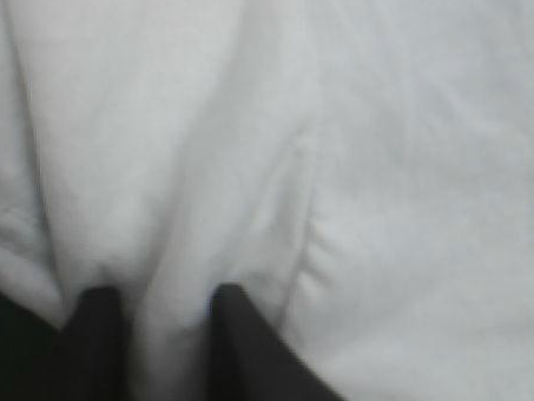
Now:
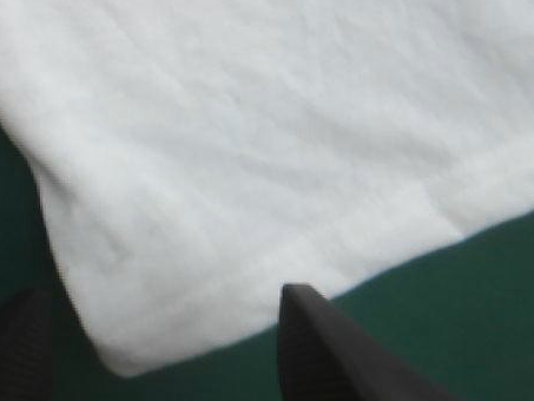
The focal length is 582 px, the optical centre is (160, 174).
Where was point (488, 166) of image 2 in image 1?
out of view
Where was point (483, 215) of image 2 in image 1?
out of view
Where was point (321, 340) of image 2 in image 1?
on the gripper
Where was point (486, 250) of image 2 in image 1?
out of view
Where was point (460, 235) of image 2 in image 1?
out of view
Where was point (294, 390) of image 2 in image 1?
on the gripper
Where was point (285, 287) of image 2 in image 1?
on the gripper
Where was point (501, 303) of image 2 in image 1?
out of view
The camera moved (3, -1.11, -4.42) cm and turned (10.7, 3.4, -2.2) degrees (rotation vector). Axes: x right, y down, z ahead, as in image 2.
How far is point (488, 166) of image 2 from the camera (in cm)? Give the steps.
In image 1: out of view, so can't triangulate
Estimated depth ≈ 16.9 cm
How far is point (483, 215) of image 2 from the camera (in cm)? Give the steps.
In image 1: out of view, so can't triangulate
Estimated depth ≈ 17.2 cm
